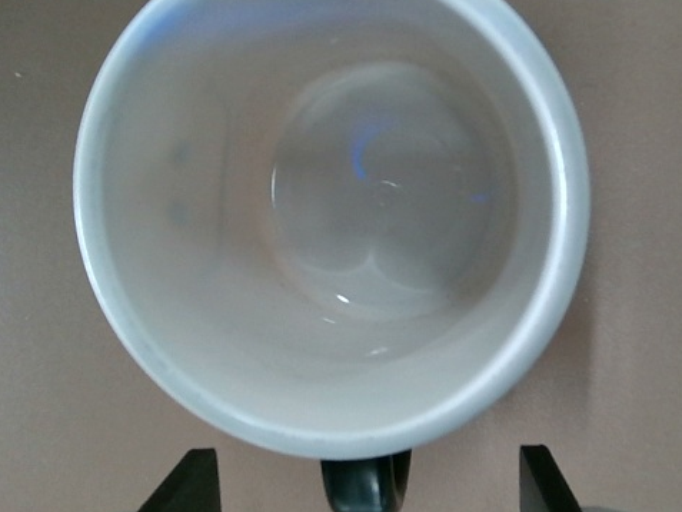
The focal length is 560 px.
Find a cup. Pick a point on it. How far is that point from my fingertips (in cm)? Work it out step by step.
Where the fingertips would meet: at (370, 458), depth ≈ 16.4 cm
Cup: at (332, 169), depth ≈ 18.3 cm
Forward = object depth - fingertip depth = 18.3 - 16.4 = 1.9 cm
Right of the fingertips ≈ -1.4 cm
Down from the fingertips ≈ -8.9 cm
Total distance = sqrt(forward^2 + right^2 + down^2) = sqrt(1.9^2 + (-1.4)^2 + (-8.9)^2) = 9.2 cm
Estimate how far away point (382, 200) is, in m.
0.18
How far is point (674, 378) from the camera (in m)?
0.18
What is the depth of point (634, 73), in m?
0.17
